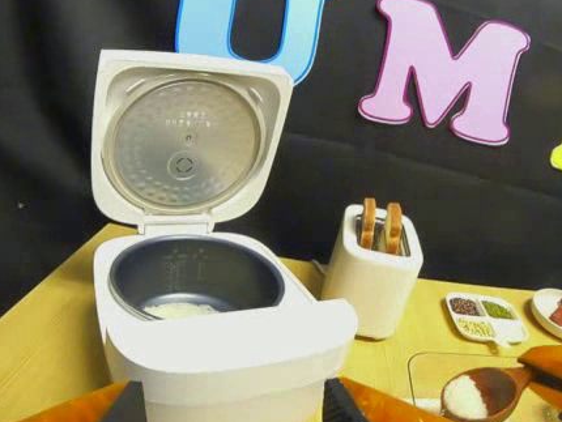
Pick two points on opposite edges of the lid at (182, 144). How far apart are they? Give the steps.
Physical span ~ 22.8 cm
Edges: (92, 136), (273, 152)
Span in the image = sqrt((273 - 92)**2 + (152 - 136)**2) = 182 px
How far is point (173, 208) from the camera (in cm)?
54.1
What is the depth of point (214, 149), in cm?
51.4
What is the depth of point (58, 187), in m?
0.879
